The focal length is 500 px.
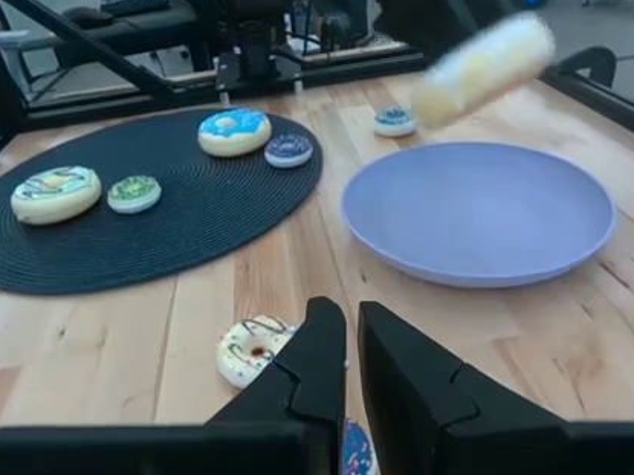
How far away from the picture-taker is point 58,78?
0.858 m

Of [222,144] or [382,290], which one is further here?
[222,144]

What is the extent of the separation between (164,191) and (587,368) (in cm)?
38.9

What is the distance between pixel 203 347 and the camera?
1.021 feet

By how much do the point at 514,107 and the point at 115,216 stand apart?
45.6cm

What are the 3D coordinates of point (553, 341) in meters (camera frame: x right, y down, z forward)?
(0.136, 0.060, 0.289)

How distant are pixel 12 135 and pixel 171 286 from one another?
0.492 m

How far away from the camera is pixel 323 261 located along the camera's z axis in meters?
0.373

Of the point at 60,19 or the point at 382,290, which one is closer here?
the point at 382,290

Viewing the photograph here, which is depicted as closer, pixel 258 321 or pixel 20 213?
pixel 258 321

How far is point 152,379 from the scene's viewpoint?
11.51 inches

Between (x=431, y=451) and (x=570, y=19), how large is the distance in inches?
167.53

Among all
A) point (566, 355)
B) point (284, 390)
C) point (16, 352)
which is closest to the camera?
point (284, 390)

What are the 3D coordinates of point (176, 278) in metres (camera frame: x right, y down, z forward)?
(-0.107, 0.031, 0.375)

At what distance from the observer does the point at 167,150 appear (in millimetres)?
578

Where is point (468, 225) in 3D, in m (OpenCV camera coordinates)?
(0.116, -0.009, 0.387)

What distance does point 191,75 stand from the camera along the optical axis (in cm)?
75.6

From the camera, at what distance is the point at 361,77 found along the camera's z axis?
73.6 cm

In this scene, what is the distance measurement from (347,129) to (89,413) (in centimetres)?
41.4

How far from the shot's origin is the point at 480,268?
0.343 metres

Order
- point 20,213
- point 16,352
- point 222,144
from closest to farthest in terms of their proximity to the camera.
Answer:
1. point 16,352
2. point 20,213
3. point 222,144

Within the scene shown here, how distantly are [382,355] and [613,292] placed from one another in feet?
0.967

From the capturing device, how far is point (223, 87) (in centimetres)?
68.7
